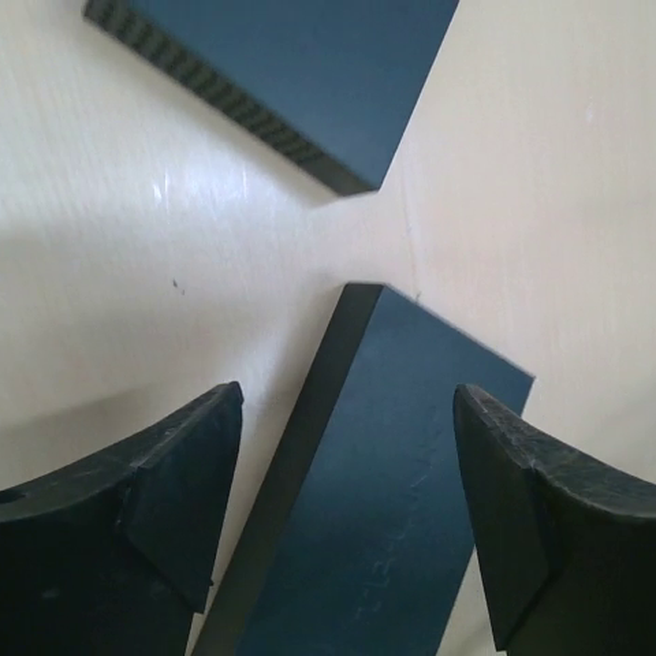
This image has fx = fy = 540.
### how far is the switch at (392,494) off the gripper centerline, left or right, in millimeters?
Roughly 15 millimeters right.

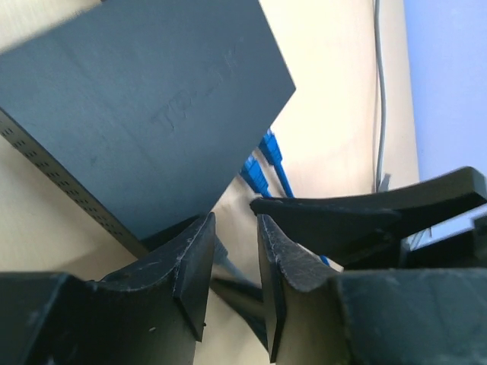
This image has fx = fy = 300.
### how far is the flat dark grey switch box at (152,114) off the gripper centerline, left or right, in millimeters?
Roughly 33 millimeters left.

